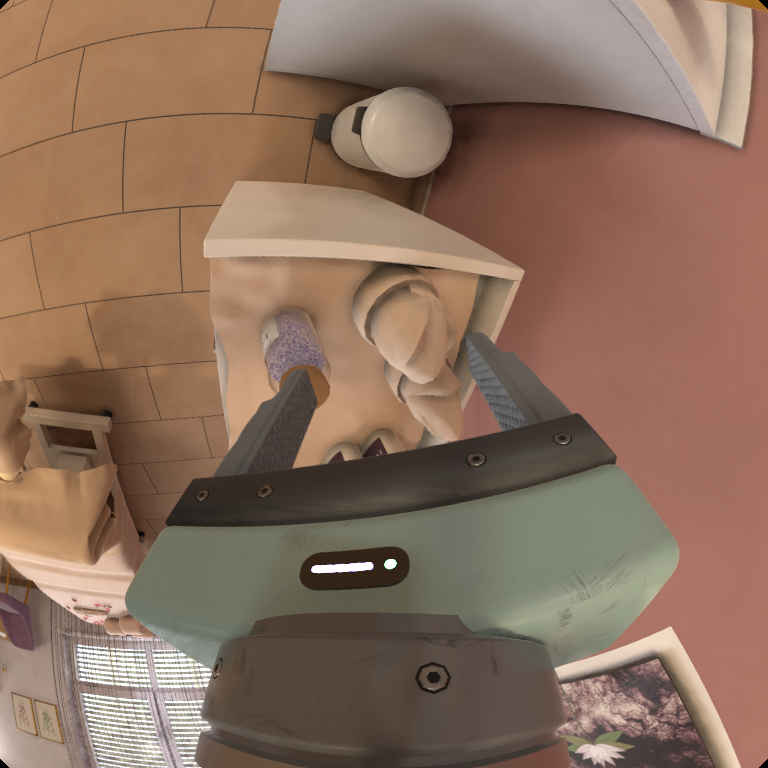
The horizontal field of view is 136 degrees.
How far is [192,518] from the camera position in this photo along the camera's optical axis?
0.07 m

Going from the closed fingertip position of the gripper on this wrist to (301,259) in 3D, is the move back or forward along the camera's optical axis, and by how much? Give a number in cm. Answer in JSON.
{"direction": "forward", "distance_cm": 15.3}

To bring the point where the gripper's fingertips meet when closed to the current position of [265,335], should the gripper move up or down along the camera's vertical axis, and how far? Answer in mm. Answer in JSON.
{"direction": "up", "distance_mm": 47}

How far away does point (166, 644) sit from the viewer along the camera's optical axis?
6.254 ft

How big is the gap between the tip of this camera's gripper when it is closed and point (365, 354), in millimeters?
285

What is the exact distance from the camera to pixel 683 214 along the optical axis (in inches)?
12.03

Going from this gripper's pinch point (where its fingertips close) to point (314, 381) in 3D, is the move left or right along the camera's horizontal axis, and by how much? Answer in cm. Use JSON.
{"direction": "left", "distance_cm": 6.9}

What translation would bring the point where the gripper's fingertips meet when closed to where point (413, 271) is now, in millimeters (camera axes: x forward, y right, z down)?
(173, 32, -122)

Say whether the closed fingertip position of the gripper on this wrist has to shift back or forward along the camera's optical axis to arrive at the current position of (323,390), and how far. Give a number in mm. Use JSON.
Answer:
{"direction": "forward", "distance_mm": 129}

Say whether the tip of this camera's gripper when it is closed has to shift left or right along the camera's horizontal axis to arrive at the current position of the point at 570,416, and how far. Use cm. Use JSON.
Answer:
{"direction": "right", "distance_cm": 4.4}

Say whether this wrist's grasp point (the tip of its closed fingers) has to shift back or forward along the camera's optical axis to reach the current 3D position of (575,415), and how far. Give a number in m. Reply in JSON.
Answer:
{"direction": "back", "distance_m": 0.115}

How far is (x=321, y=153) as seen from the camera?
82.7 cm

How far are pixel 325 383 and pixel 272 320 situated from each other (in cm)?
11.3

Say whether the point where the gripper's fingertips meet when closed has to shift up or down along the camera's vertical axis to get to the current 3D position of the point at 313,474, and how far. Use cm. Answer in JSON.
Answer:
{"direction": "down", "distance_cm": 3.0}

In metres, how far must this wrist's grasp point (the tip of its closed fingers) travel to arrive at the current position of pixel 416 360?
0.13

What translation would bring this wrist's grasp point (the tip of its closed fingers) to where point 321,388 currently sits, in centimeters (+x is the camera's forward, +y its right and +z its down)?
(12.6, -6.4, 1.2)

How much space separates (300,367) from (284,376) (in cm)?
1.8

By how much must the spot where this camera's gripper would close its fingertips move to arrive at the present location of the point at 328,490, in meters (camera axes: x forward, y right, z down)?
(-0.117, -0.015, 0.032)

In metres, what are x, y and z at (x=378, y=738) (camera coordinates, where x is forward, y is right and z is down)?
(0.018, -0.001, 0.035)

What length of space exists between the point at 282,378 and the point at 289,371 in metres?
0.01
